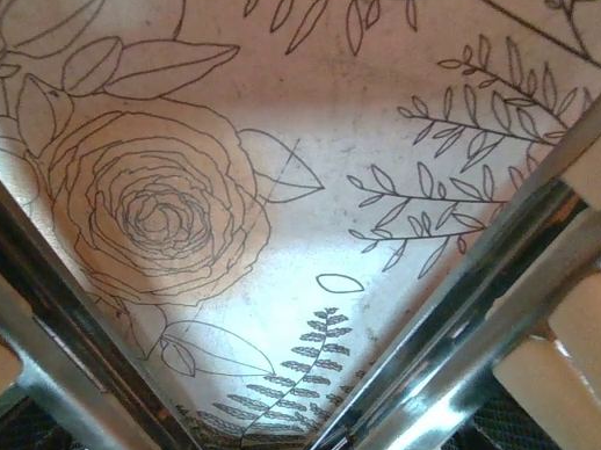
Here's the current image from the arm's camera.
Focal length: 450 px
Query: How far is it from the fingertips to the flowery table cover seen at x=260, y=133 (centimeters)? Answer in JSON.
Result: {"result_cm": 5.3}
